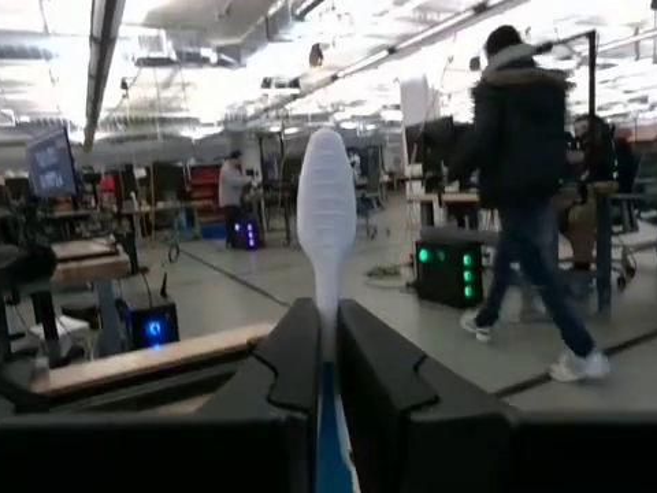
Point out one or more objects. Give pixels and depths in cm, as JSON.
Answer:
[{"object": "person", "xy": [523, 180], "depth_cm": 220.2}]

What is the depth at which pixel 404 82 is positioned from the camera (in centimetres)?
532.9

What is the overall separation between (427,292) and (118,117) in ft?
14.059

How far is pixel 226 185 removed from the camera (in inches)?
224.64

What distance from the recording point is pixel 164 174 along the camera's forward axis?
557.7 centimetres

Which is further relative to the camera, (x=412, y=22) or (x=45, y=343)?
(x=412, y=22)

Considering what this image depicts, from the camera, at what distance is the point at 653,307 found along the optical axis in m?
3.071

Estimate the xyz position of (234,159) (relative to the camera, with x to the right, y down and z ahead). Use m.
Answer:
(-1.239, -1.142, 5.733)

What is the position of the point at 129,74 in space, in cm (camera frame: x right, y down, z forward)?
(-243.0, -209.6, 517.0)

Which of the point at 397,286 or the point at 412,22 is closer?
the point at 397,286

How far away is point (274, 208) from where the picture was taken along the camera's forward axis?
5.991 meters

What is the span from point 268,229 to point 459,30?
327.4 centimetres

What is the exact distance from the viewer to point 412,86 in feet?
17.479

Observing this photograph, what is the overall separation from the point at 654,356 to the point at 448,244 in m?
1.334

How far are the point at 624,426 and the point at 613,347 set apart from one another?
2.950 meters

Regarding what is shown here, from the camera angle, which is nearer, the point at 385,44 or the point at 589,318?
the point at 589,318

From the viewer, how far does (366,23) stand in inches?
200.97

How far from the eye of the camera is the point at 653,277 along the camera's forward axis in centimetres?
372.6
